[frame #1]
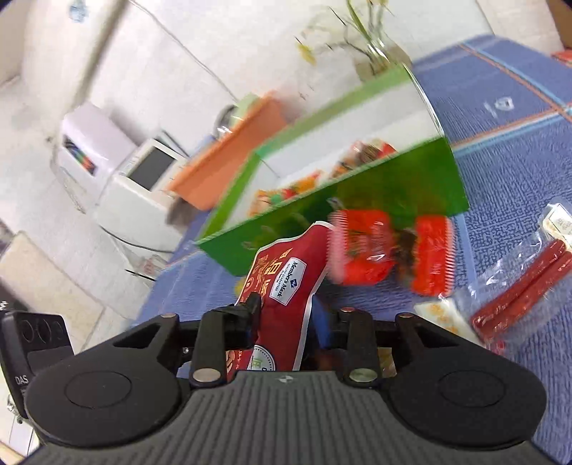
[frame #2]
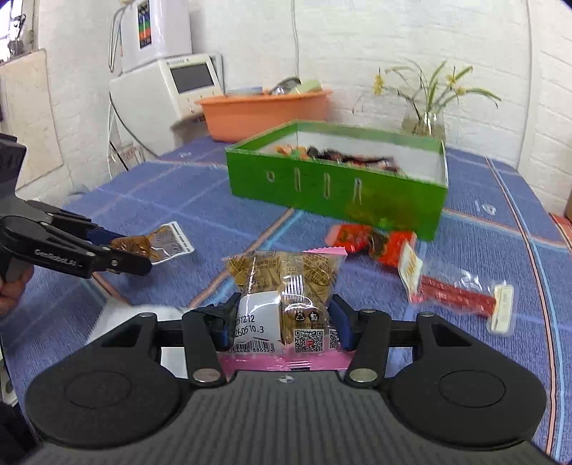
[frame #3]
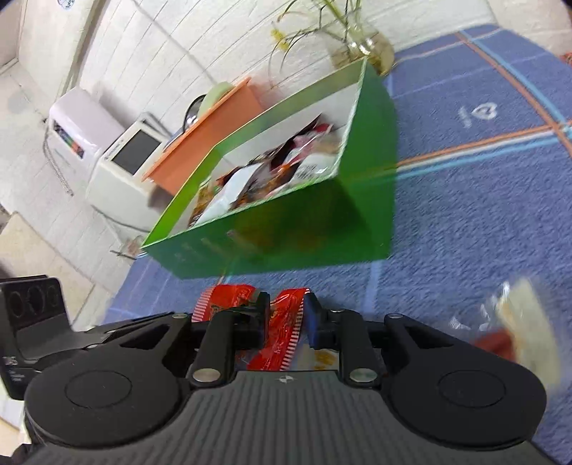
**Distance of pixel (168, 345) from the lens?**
approx. 2.7 inches

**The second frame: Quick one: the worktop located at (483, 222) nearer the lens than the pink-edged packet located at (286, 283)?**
nope

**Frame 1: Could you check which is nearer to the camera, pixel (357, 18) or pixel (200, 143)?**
pixel (357, 18)

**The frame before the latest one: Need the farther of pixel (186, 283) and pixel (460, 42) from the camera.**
pixel (460, 42)

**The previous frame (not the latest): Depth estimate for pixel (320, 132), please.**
approx. 18.8 inches

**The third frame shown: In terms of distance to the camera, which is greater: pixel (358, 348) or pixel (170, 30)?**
pixel (170, 30)

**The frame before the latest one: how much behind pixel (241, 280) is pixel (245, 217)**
approx. 7.9 inches

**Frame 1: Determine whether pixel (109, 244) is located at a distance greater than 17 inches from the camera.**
yep

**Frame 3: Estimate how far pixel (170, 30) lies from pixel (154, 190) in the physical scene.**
approx. 18.7 inches

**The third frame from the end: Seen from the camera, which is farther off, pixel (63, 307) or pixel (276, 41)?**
pixel (63, 307)

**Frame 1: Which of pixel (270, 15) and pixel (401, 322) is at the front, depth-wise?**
pixel (401, 322)

